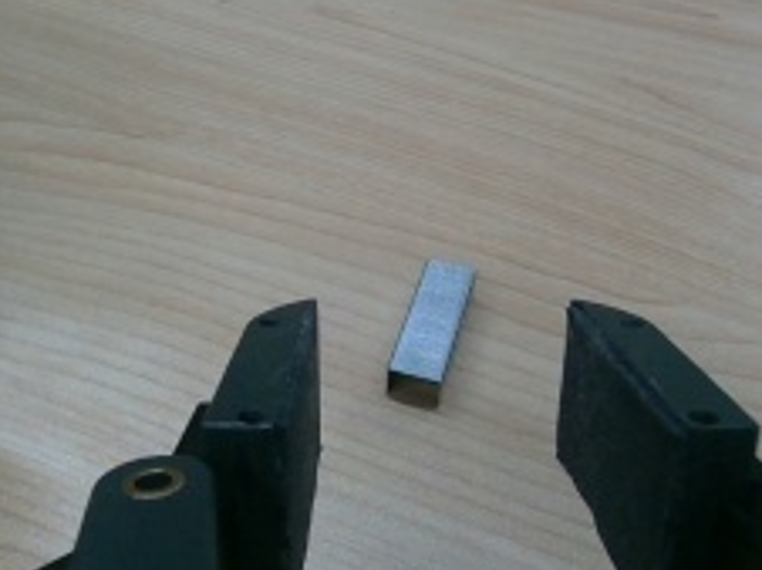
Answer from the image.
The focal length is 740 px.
What would a ruler say the staples located at x=433, y=328 is, lengthwise? Tell me briefly.
Estimated 0.036 metres.

Quick check: width of the staples located at x=433, y=328? Tell me briefly.
Probably around 0.013 metres.

From the camera, how far is the staples located at x=433, y=328? Tell me briefly.
Roughly 0.169 metres.

